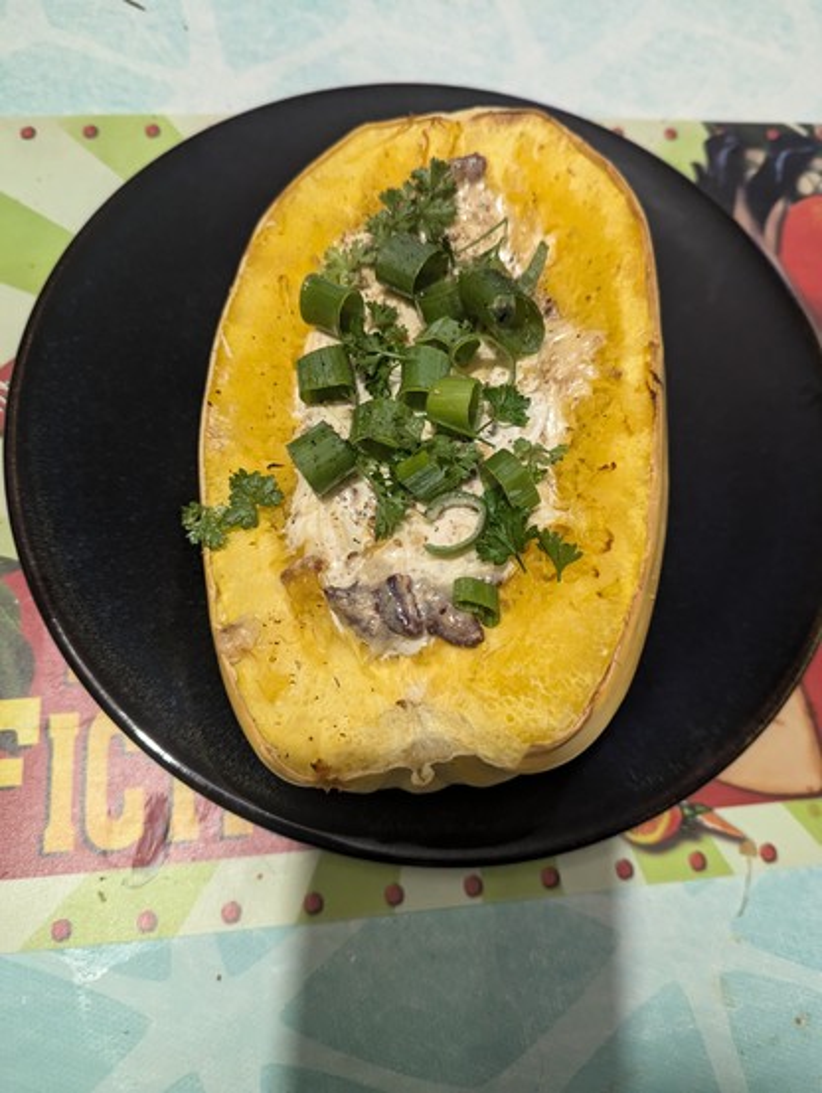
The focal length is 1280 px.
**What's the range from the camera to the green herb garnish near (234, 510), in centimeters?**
Around 40.0 cm.

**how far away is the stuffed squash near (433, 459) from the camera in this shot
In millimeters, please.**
About 403 mm from the camera.

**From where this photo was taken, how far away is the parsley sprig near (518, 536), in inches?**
Somewhere near 15.7 in.

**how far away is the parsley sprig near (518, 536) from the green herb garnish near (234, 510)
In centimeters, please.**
Somewhere around 8.9 cm.

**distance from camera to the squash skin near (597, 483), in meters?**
Somewhere near 0.410 m.

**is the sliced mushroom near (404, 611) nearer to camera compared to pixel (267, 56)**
Yes

